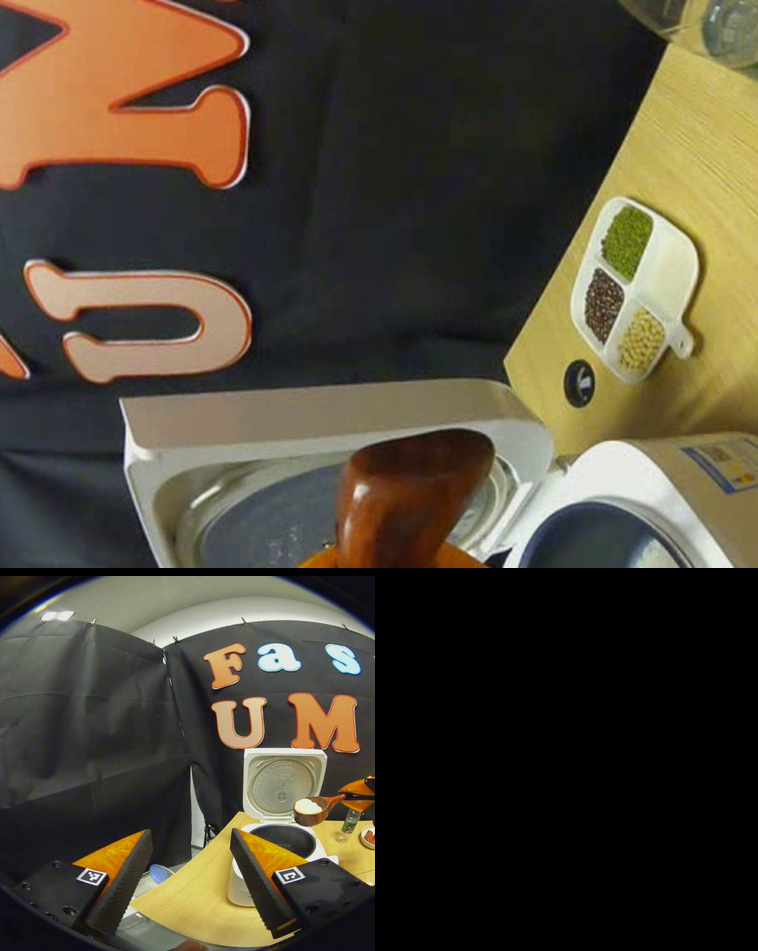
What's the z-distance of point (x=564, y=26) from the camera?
17.1 inches
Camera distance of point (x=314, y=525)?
9.9 inches
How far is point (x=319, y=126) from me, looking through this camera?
19.5 inches
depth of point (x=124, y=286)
24.3 inches
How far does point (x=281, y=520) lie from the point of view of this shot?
9.5 inches
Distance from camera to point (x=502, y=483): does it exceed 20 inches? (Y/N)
N
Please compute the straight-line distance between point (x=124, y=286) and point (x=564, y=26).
23.6 inches
